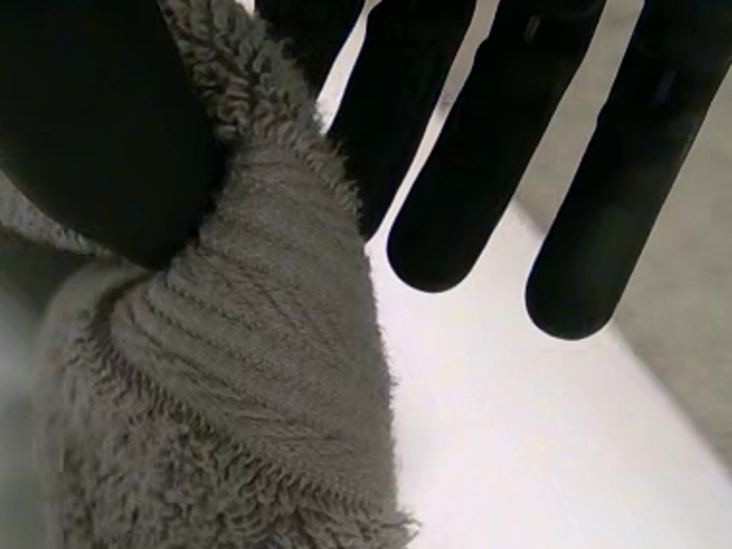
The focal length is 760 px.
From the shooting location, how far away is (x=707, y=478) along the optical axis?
0.525 metres

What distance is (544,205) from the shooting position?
24.81 inches

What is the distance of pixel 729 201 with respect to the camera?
1.860 ft

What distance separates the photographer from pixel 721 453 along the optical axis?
1.934 feet

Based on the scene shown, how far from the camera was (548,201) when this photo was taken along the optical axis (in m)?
0.629

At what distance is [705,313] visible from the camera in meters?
0.585

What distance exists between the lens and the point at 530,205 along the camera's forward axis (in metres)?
0.634

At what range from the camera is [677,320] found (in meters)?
0.597
